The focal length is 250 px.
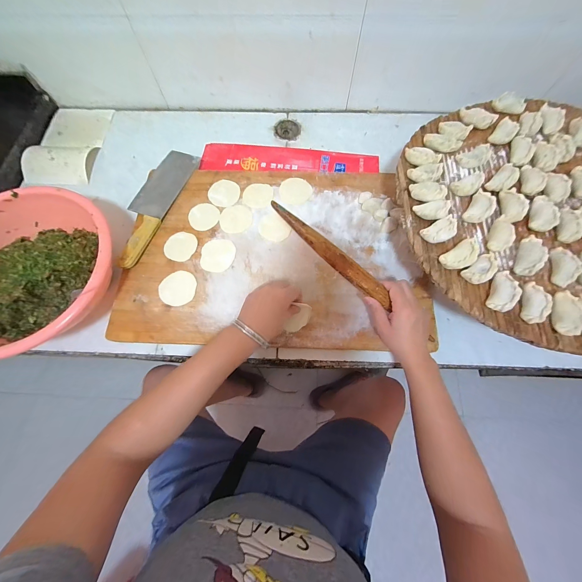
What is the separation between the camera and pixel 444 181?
0.40 metres

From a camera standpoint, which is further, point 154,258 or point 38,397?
point 38,397

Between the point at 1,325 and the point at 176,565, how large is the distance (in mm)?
468

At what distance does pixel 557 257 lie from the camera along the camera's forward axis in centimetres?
35.3

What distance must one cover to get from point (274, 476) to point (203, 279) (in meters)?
0.38

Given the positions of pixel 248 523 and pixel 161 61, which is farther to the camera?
pixel 161 61

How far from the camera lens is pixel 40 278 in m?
0.43

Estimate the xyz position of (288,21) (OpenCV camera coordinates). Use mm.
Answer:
(-5, -518, 487)

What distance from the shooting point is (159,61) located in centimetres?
52.7

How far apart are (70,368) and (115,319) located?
3.129 ft

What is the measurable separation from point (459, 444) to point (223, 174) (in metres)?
0.61

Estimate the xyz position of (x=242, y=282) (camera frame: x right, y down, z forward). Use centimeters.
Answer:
(-8.7, -1.5, 45.9)

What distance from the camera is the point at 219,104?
0.63 metres

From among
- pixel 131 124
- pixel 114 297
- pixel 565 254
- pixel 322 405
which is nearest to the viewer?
pixel 565 254

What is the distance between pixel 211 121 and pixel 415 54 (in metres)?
0.48

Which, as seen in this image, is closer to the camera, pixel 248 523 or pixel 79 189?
pixel 248 523

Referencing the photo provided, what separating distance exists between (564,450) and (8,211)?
2.01 m

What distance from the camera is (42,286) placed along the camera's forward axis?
44.3 cm

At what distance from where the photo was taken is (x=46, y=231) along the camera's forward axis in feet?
1.61

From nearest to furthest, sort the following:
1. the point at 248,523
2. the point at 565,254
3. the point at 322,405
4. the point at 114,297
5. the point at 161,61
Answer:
1. the point at 248,523
2. the point at 565,254
3. the point at 114,297
4. the point at 161,61
5. the point at 322,405

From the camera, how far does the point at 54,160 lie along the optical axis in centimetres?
55.8

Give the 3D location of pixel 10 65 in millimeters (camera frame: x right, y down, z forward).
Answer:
(-629, -506, 567)

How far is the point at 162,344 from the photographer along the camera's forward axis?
0.45 metres
